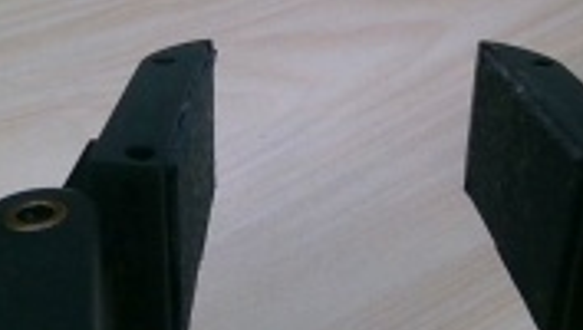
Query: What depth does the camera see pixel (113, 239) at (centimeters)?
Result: Approx. 8.2 centimeters.
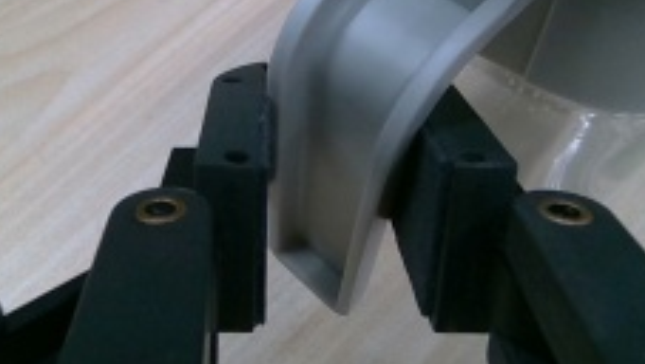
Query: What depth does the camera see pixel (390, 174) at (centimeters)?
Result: Approx. 9.2 centimeters.
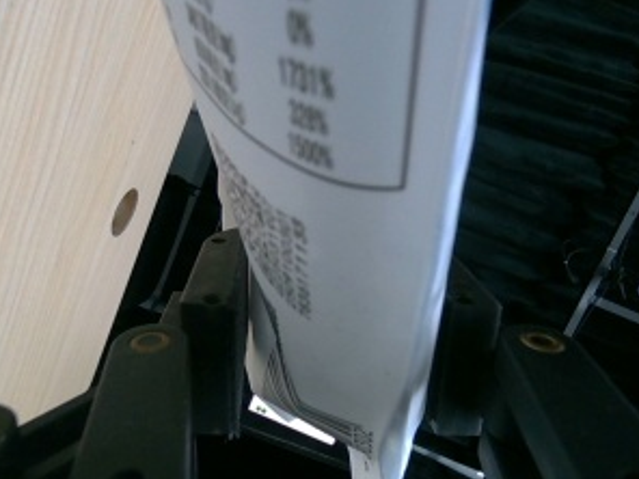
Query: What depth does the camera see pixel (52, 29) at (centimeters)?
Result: Approx. 22.9 centimeters.
